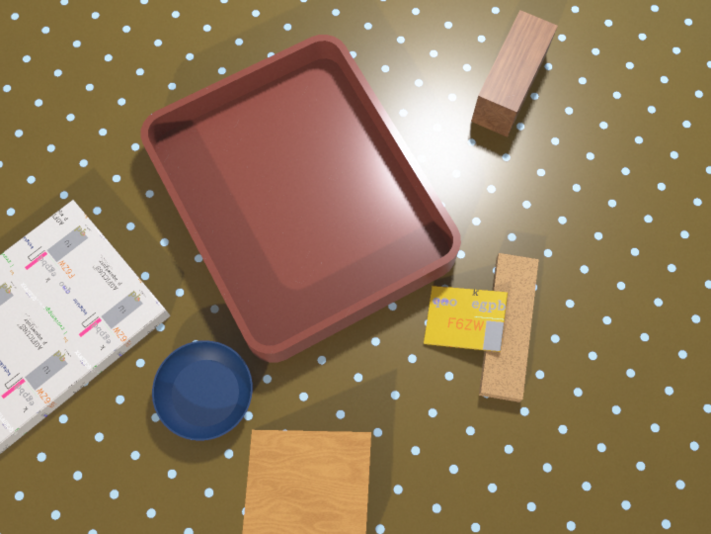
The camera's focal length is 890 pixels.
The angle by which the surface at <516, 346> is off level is 0 deg.
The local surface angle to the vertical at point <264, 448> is 71 deg.
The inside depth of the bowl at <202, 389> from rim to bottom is 0.7 in.
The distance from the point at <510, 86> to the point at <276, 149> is 9.6 in.
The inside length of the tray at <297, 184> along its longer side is 10.4 in.
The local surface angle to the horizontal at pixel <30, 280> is 0 deg.
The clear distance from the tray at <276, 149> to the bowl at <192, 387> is 0.5 in.
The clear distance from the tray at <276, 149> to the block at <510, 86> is 3.3 in.
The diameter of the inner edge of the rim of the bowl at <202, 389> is 3.6 in.
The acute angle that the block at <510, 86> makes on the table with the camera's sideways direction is 64 deg.
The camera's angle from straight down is 17 deg.
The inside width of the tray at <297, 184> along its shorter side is 8.4 in.
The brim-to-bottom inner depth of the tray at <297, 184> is 1.4 in.
